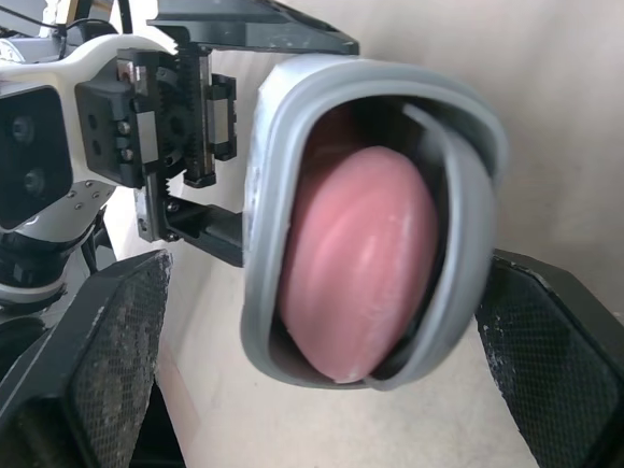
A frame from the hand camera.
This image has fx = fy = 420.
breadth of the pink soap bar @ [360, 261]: 2.4 centimetres.
